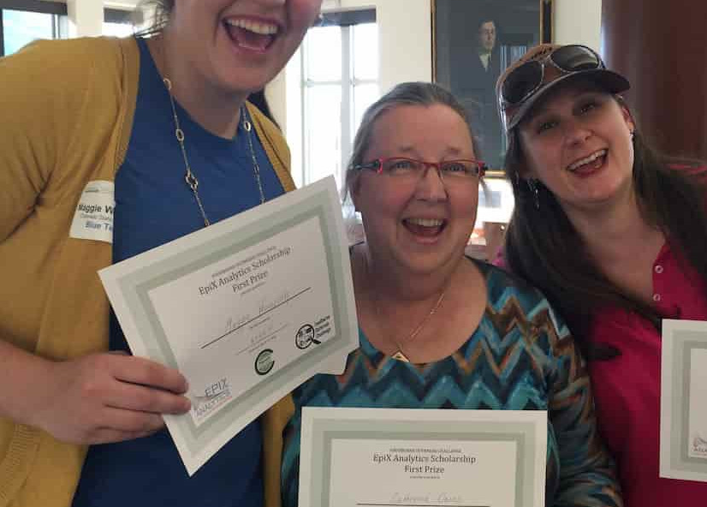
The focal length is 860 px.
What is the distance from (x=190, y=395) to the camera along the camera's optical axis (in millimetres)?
1084

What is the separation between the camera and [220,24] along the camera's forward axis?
118 centimetres

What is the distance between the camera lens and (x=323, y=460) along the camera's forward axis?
4.11 ft

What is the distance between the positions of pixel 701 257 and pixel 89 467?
1024mm

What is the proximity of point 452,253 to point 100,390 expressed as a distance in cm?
62

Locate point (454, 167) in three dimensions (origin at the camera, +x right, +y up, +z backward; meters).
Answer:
(0.17, 0.14, -1.40)

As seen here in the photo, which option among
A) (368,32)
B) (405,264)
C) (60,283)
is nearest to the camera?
(60,283)

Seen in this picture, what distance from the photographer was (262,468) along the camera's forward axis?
1.31 metres

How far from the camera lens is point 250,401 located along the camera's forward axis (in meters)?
1.16

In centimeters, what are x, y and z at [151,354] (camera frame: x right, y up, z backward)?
(-24, -12, -105)

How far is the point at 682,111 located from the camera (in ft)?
6.94

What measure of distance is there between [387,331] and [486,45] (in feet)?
20.8

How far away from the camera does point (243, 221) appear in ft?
3.65

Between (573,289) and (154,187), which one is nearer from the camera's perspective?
(154,187)

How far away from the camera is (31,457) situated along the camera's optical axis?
110 centimetres

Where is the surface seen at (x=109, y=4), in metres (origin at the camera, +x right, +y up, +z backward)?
(-2.40, 2.46, -8.61)

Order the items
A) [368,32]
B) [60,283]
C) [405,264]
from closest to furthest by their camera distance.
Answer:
1. [60,283]
2. [405,264]
3. [368,32]

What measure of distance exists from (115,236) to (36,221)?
10 cm

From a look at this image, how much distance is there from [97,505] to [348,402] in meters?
0.38

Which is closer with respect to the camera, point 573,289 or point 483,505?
point 483,505

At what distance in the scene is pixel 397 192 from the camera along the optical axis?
1.38 m

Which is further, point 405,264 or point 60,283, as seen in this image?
point 405,264

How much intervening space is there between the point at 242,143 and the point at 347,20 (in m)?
7.83
